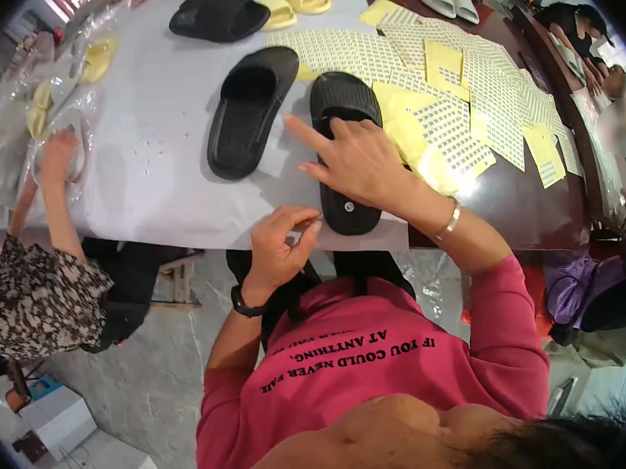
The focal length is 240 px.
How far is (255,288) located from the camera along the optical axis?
1.017 ft

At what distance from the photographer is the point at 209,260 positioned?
1.127m

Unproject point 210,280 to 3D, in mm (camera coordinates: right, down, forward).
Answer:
(-512, 229, 1119)

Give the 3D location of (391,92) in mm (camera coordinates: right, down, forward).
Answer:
(139, -251, 355)

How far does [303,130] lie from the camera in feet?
0.870

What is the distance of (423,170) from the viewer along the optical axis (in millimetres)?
338

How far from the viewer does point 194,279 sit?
1.120 meters

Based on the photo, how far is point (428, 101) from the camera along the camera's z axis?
0.353 meters

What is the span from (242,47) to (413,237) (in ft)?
1.548

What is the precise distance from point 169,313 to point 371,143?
1318mm

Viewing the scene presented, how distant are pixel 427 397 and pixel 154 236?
1.430 ft

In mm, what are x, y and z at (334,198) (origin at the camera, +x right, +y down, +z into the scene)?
(29, -49, 325)

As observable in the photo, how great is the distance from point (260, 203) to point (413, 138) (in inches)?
10.32

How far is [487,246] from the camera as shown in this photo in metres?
0.241

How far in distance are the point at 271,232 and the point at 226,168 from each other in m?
0.129

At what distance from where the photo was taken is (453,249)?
25.8 centimetres

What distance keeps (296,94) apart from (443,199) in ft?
0.927

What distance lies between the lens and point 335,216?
0.331 m
